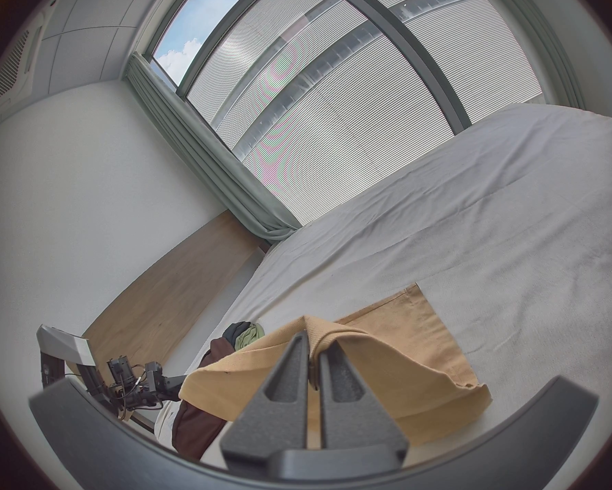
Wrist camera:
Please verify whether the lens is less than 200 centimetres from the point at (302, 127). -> Yes
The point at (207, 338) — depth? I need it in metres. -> Depth: 0.868 metres.
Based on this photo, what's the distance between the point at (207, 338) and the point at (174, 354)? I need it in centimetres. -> Somewhere around 21.0 centimetres.
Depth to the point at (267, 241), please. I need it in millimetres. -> Close to 1493 millimetres.
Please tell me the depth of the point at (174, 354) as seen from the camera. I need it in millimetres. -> Around 693 millimetres.
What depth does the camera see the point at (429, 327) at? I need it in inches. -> 8.3 inches.
